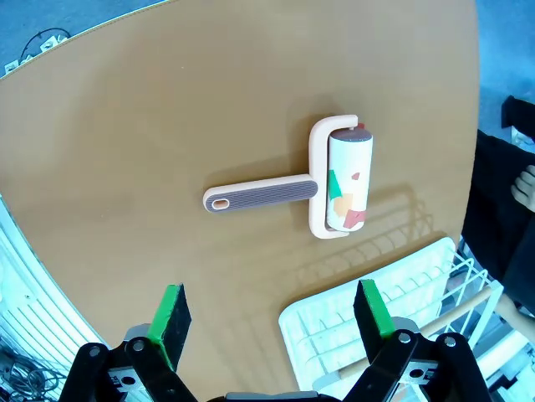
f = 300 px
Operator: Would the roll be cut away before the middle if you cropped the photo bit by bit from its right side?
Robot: Yes.
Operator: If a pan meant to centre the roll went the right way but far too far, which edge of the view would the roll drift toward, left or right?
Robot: Left.
